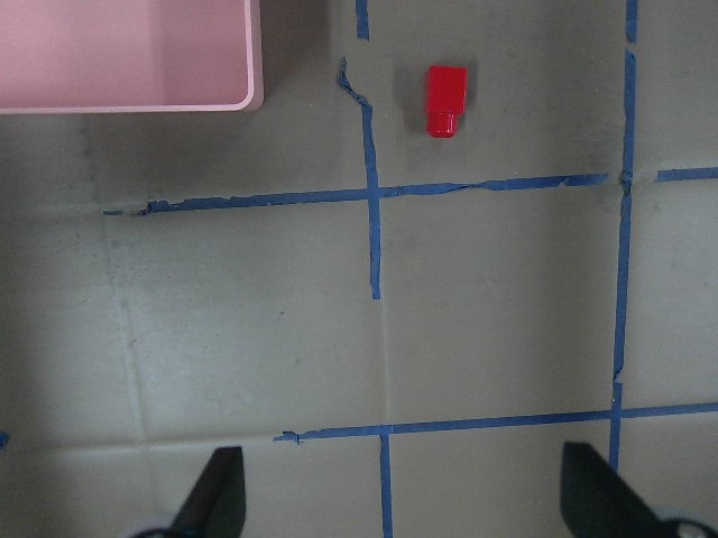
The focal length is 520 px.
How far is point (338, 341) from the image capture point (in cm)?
50.9

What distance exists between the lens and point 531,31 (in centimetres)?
45.9

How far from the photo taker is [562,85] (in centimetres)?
46.8

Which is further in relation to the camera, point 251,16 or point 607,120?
point 607,120

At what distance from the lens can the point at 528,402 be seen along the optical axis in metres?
0.527

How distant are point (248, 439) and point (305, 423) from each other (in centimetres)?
6.1

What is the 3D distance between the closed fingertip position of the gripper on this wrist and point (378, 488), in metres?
0.419

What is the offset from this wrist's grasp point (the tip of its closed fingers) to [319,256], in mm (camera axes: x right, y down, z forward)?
(-55, -69, 333)

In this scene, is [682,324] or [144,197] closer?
[144,197]

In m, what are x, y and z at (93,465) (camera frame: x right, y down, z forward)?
(-0.278, 0.205, 0.528)

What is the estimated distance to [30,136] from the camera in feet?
1.525

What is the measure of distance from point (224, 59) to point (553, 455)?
1.649ft

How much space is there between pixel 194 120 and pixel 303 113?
0.321 ft

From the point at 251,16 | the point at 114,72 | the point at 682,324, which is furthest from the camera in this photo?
the point at 682,324

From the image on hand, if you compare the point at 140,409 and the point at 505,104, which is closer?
the point at 505,104

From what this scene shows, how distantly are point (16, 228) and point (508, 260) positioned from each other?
0.464 m

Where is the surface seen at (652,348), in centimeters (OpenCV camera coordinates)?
(28.7, 8.3, 51.9)

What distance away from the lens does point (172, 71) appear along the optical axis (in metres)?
0.456

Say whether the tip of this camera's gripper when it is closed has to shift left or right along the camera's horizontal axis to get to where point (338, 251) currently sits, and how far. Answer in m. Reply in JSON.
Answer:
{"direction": "left", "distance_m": 0.037}

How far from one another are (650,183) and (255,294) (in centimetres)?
38.8

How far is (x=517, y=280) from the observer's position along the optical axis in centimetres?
50.2

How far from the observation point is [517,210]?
48.9 cm

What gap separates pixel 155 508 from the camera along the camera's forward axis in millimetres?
539

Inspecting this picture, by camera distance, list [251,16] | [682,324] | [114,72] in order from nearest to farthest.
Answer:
1. [251,16]
2. [114,72]
3. [682,324]

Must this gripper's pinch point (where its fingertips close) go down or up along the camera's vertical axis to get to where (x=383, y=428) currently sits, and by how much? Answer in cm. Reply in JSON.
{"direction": "down", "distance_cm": 10.6}

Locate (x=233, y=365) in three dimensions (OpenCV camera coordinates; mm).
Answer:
(-130, 99, 512)

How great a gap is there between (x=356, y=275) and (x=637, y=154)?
0.286m
